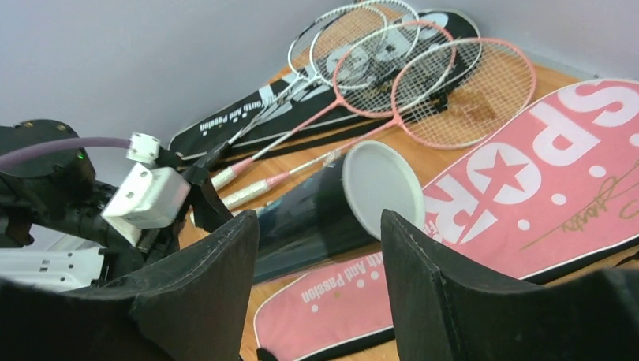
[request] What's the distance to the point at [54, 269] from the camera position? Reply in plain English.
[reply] The depth at the point at [54, 269] is 45 cm.
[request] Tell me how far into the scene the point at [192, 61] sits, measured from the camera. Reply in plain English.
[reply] From the lens, the point at [192, 61] is about 71 cm away.
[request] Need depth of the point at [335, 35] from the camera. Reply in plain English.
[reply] In camera coordinates, the point at [335, 35] has a depth of 78 cm.
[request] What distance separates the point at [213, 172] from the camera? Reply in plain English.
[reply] In this image, the depth of the point at [213, 172] is roughly 71 cm.
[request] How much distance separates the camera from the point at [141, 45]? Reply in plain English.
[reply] The camera sees the point at [141, 45] at a depth of 63 cm.
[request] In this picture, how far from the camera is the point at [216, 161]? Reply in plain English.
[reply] The camera's distance to the point at [216, 161] comes out to 69 cm.
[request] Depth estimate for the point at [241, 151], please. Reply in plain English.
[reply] The camera sees the point at [241, 151] at a depth of 71 cm.
